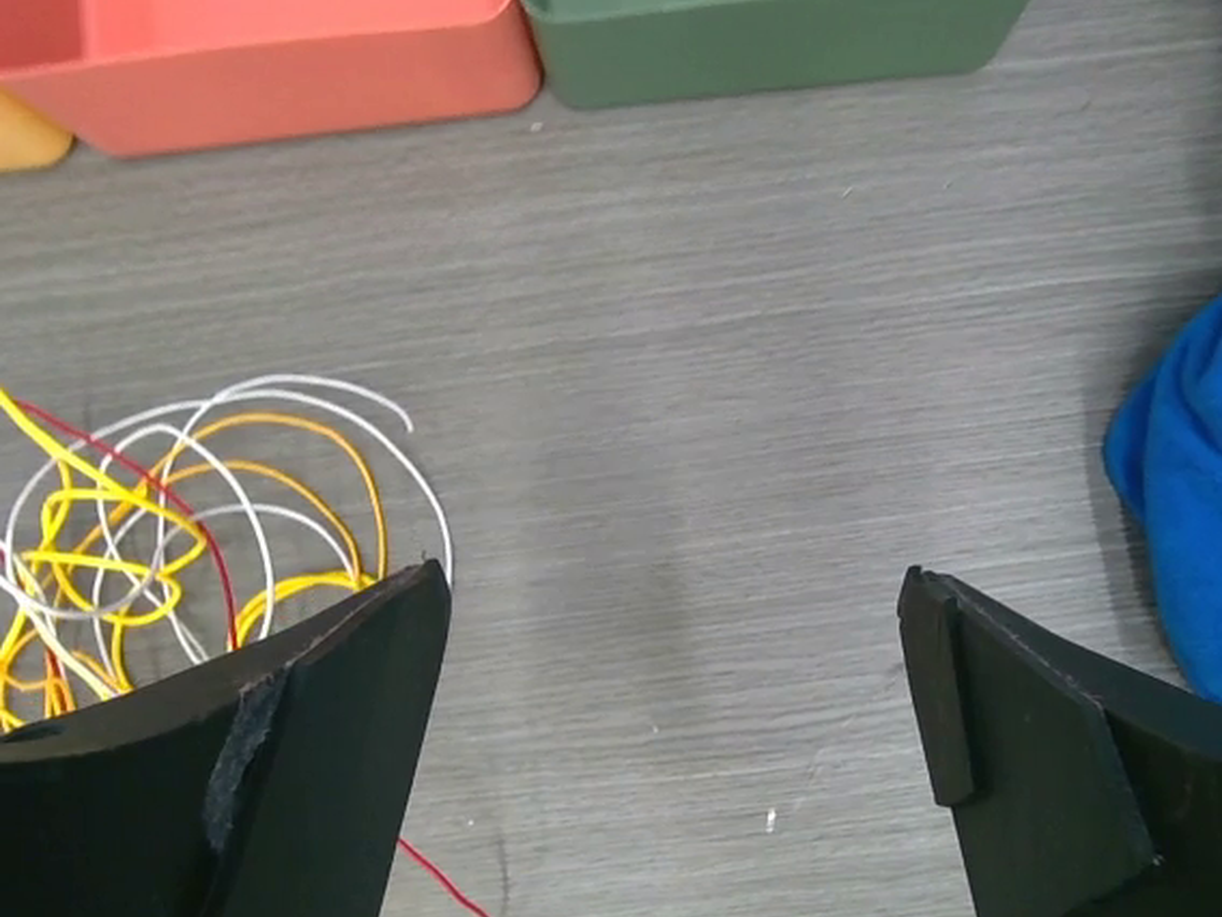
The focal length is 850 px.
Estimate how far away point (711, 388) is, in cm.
32.3
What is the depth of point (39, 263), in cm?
32.6
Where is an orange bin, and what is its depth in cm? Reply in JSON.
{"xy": [151, 65], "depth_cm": 27.4}
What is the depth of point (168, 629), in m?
0.314
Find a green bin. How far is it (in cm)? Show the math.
Position in the image: (624, 41)
Endpoints: (538, 43), (1001, 43)
Size in the image = 1001 - 538 = 463 px
True size: about 17.2 cm
Distance = focal length * true size / size in the image = 850 * 17.2 / 463 = 31.6 cm
